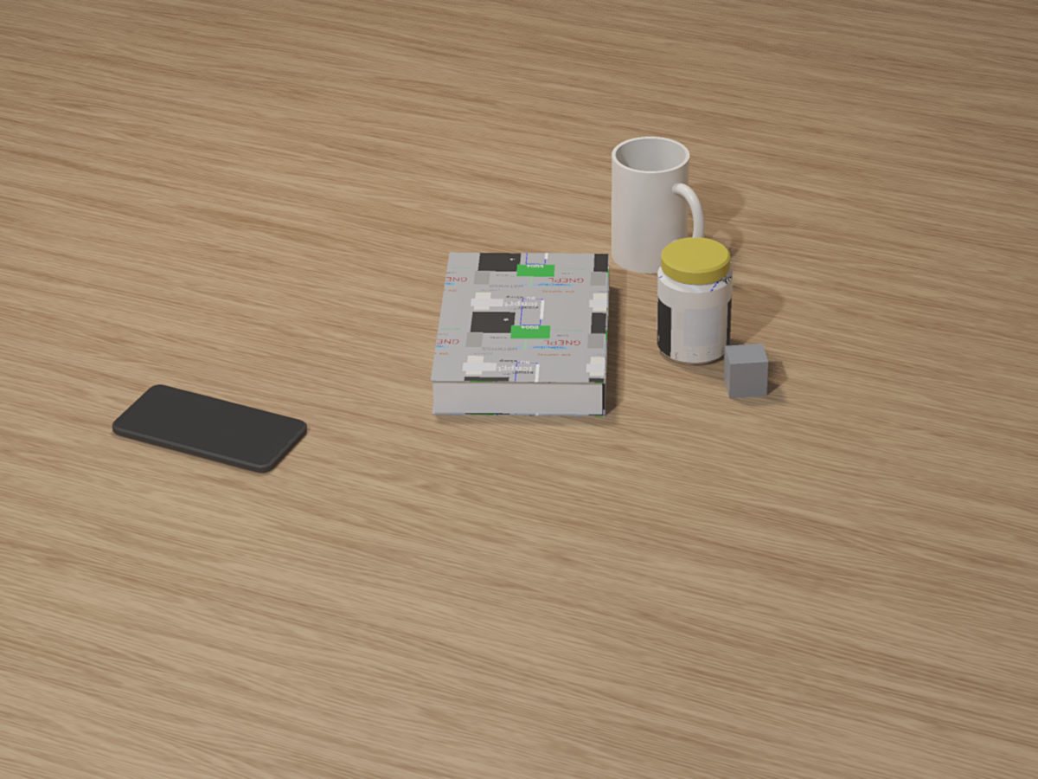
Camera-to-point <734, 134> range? Around 2.40 metres.
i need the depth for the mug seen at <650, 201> Around 2.13 metres.
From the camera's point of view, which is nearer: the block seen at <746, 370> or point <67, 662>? Point <67, 662>.
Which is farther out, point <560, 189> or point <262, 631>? Point <560, 189>.
